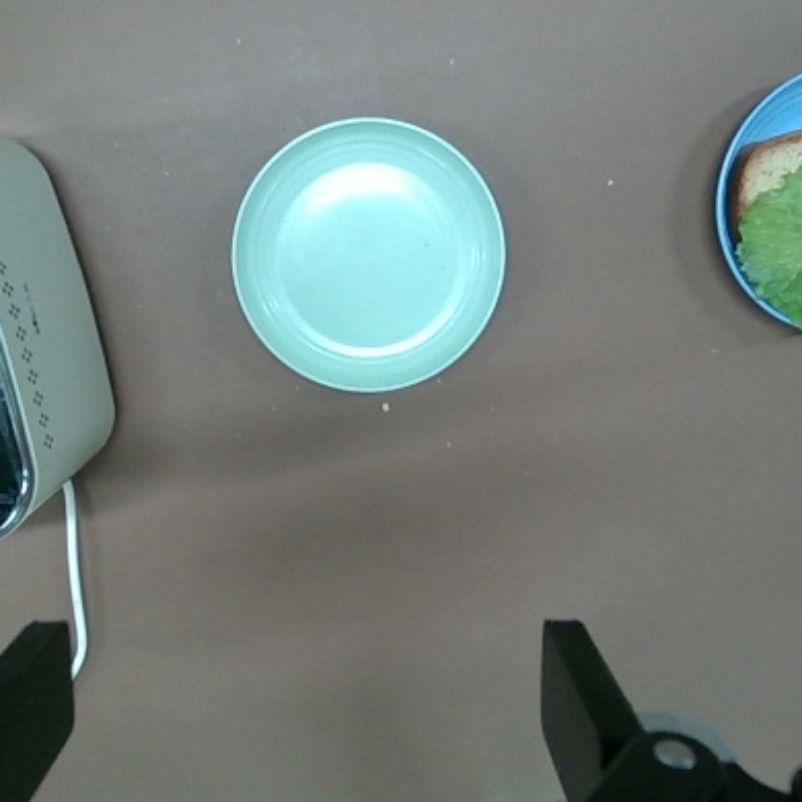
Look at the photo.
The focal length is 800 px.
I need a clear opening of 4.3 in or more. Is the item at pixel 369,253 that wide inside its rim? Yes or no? yes
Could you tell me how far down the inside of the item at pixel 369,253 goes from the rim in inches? ~0.6 in
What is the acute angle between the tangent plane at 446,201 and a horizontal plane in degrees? ~15°
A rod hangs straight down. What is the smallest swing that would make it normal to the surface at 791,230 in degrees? ~20°
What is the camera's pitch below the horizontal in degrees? ~76°
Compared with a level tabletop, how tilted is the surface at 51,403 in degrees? ~89°
